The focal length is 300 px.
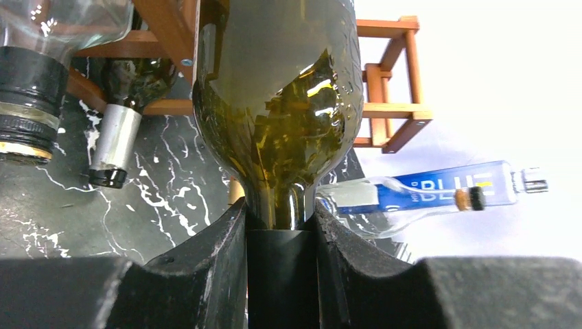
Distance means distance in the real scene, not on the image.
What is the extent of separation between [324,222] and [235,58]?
0.214 ft

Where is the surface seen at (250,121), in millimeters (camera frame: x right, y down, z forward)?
(-12, -15, 100)

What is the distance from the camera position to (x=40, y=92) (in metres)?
0.14

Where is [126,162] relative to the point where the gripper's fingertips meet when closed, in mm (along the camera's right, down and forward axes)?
(-135, -22, 105)

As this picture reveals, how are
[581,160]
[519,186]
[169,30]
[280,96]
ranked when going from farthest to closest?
[581,160]
[519,186]
[169,30]
[280,96]

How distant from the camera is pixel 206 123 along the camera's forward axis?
4.19 inches

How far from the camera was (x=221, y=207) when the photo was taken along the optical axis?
385 mm

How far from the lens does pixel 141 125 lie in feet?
1.07

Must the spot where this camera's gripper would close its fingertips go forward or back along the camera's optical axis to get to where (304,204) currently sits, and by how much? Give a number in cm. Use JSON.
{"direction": "back", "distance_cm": 3.8}

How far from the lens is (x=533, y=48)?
46.0cm

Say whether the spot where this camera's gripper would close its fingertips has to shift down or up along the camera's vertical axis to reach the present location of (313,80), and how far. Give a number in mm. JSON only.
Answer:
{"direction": "up", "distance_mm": 47}

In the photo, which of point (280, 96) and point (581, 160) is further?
point (581, 160)

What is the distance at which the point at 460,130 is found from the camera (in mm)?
568

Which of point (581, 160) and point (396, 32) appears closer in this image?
point (396, 32)

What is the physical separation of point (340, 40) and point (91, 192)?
0.28 meters

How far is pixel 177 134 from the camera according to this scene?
35.6 centimetres

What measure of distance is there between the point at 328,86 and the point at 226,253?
0.06 metres

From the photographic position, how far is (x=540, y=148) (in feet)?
1.67

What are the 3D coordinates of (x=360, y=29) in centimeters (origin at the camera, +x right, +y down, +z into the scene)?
(8.5, -15.7, 33.6)

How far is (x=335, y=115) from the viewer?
0.10 m

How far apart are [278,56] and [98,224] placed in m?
0.27

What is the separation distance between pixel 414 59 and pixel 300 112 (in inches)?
11.26

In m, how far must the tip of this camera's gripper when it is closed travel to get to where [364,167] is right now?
0.56

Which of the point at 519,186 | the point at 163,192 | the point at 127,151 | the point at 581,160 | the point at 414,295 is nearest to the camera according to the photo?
the point at 414,295

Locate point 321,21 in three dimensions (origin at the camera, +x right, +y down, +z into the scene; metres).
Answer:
(0.013, -0.051, 0.103)

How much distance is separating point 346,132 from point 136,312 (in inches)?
3.44
